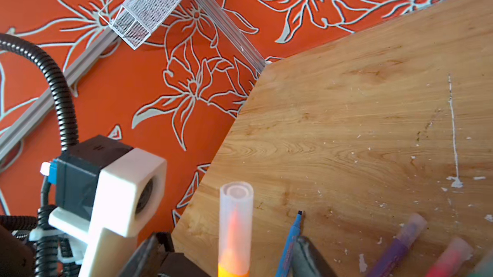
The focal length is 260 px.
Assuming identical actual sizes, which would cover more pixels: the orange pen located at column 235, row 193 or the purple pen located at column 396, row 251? the orange pen
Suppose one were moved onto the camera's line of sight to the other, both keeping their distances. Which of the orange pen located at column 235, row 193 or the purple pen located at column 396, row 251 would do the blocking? the orange pen
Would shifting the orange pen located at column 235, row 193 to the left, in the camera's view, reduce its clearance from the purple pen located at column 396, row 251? no
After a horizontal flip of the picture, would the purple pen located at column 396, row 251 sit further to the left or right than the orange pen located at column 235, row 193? left
